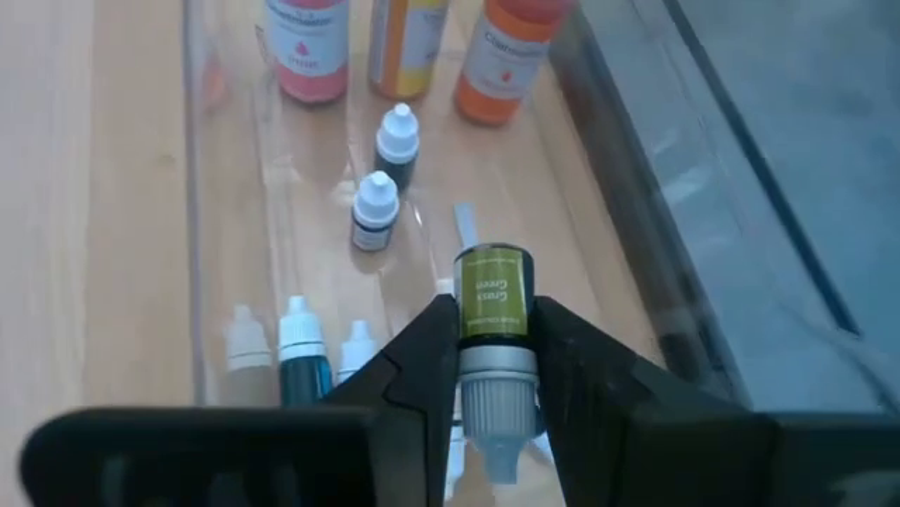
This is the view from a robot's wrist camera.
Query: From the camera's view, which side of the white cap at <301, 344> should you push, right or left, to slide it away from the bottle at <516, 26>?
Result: Right
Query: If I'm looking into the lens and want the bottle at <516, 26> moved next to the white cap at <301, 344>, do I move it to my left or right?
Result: Right
